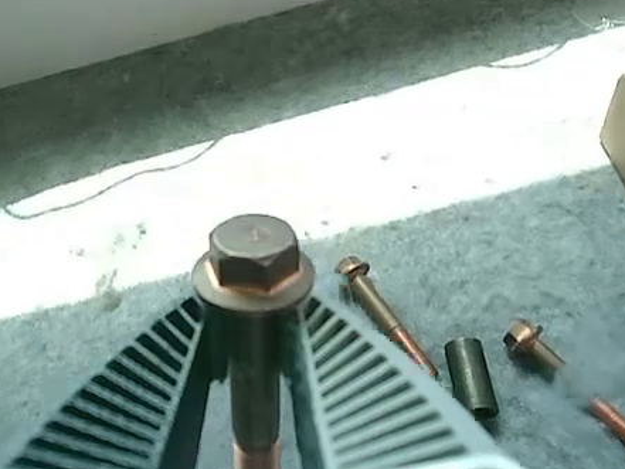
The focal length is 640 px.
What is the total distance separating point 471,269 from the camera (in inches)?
13.75

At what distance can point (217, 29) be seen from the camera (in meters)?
0.50

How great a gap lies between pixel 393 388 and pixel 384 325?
234mm

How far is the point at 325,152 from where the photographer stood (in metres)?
0.41

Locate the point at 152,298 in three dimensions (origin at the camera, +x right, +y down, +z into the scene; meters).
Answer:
(-0.091, 0.036, 0.361)

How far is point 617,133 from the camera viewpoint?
1.198 feet

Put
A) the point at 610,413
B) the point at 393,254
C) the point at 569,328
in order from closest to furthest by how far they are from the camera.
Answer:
the point at 610,413, the point at 569,328, the point at 393,254

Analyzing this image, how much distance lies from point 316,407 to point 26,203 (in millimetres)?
376

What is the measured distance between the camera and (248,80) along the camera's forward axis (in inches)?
18.05

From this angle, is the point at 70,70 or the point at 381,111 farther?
the point at 70,70

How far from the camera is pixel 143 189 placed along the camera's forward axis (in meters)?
0.41

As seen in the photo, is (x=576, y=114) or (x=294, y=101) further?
(x=294, y=101)

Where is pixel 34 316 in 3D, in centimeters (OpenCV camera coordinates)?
(-16.0, 4.7, 36.3)

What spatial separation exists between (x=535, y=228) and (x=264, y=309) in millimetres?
282

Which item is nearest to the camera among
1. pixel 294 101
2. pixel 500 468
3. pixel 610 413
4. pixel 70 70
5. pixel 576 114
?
pixel 500 468

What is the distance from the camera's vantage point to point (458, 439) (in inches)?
3.39

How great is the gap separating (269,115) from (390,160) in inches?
3.65

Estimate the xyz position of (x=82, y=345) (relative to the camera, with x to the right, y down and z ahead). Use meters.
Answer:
(-0.126, 0.061, 0.349)

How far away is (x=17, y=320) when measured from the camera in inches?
14.25

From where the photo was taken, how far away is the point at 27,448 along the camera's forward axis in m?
0.08

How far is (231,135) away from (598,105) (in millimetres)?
234

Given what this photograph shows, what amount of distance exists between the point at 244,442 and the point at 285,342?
28 millimetres

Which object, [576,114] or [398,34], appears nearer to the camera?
[576,114]
